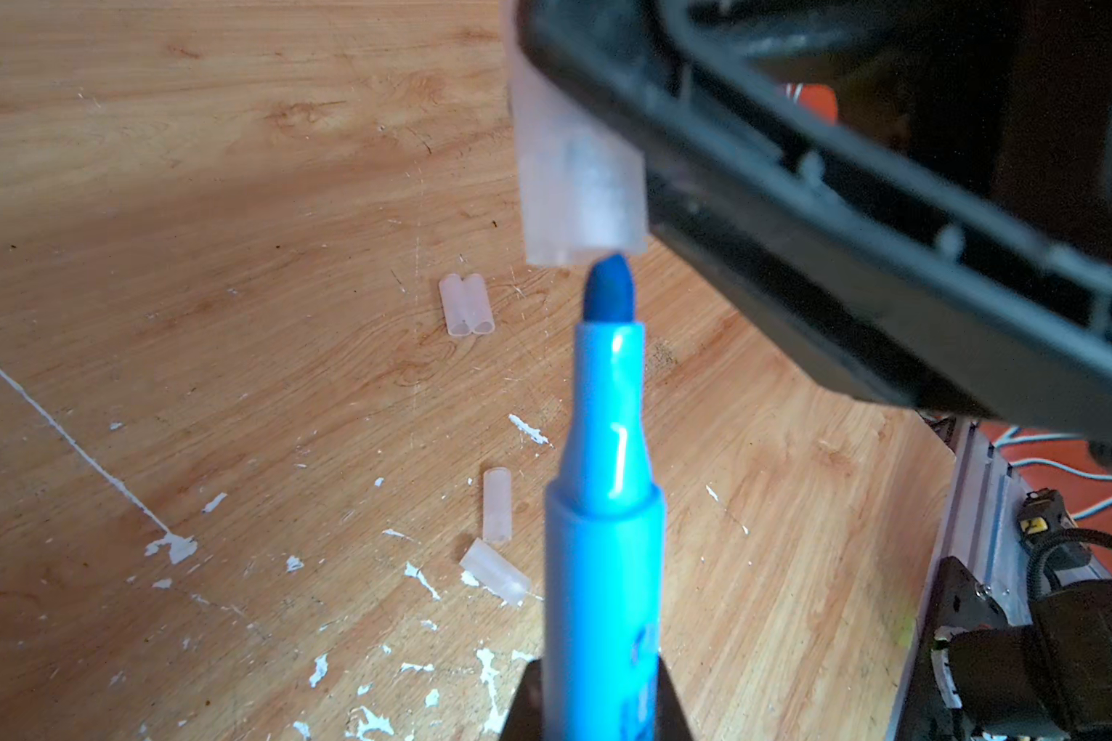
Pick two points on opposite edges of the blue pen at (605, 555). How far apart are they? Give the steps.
Actual size ≈ 1.4 cm
Opposite edges: (545, 554), (662, 556)
Apparent size = √((662 - 545)² + (556 - 554)²) = 117 px
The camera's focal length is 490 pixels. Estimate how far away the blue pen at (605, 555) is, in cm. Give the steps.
Distance = focal length · actual size / apparent size = 490 · 1.4 / 117 = 5.9 cm
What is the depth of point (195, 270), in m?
0.262
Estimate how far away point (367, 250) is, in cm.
31.4
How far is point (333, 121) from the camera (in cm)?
34.9
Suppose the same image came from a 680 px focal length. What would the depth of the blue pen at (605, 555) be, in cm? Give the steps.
Distance = focal length · actual size / apparent size = 680 · 1.4 / 117 = 8.1 cm
